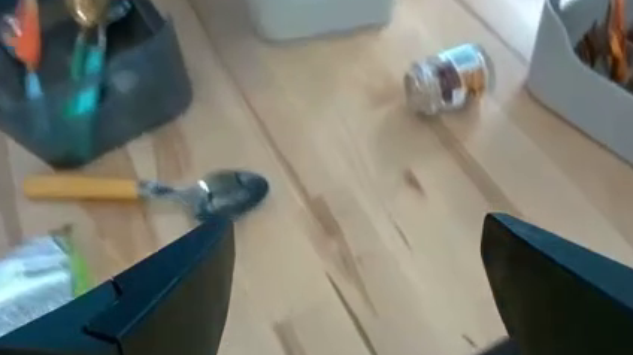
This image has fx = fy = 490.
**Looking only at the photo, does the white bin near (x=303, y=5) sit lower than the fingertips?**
no

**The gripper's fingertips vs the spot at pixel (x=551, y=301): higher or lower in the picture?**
higher

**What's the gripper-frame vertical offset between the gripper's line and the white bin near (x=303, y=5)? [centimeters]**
up by 3.5

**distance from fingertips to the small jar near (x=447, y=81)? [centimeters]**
25.5

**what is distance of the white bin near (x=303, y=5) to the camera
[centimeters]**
38.2

